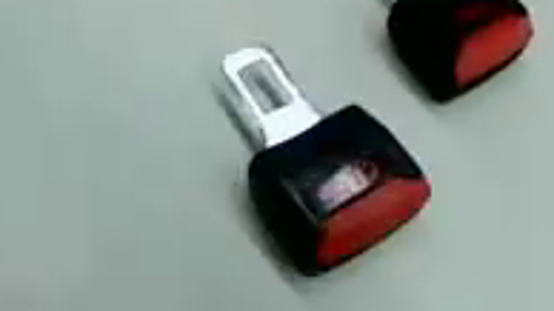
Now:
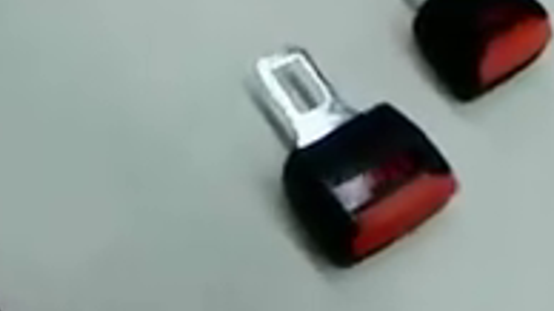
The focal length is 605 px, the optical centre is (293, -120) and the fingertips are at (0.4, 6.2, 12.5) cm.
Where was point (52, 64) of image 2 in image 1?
[20, 62]
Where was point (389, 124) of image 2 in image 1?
[359, 126]
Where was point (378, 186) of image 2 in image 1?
[347, 191]
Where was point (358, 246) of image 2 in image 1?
[326, 254]
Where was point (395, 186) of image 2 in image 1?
[365, 191]
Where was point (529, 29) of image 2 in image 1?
[508, 27]
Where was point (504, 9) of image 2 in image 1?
[481, 7]
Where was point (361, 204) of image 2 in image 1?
[329, 209]
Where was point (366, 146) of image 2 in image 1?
[334, 149]
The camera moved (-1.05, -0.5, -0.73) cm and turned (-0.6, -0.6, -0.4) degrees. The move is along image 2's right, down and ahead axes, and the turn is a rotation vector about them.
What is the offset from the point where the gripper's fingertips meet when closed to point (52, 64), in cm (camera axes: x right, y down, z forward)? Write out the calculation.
In image 1: (20, 62)
Lens distortion: too large to triangulate
Estimated depth ~ 22.7 cm
Right of the camera ~ -9.9 cm
Down from the camera ~ 7.6 cm
From the fingertips = (right, down, depth) - fingertips = (-9.9, 7.6, 22.7) - (0.4, 6.2, 12.5) = (-10.3, 1.4, 10.2) cm
If I closed now, would that point be between the fingertips? no
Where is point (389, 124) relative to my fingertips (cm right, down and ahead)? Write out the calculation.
In image 1: (359, 126)
Lens distortion: too large to triangulate
Estimated depth ~ 20.2 cm
Right of the camera ~ 3.4 cm
Down from the camera ~ 8.7 cm
From the fingertips = (right, down, depth) - fingertips = (3.4, 8.7, 20.2) - (0.4, 6.2, 12.5) = (3.0, 2.5, 7.7) cm
If I closed now, would that point be between the fingertips? no
